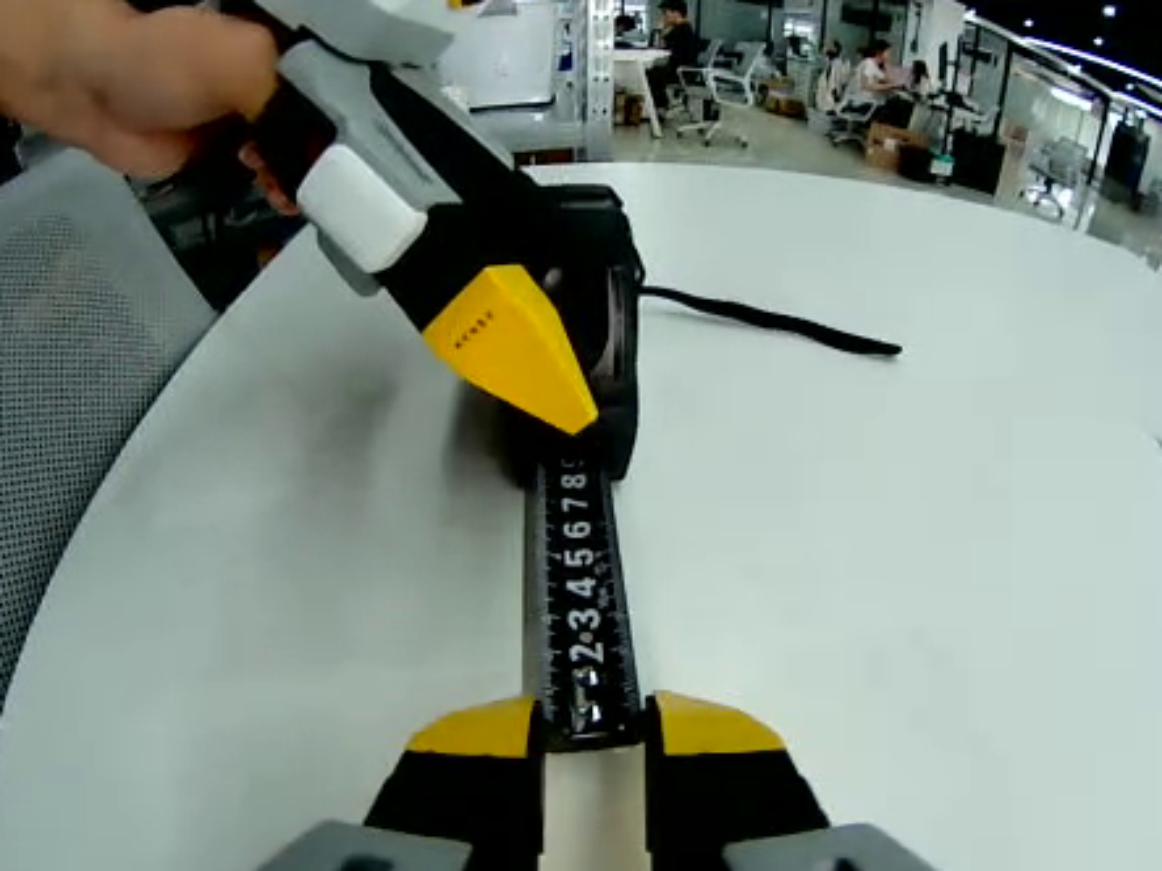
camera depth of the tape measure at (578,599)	0.137 metres
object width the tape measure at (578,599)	0.025 metres
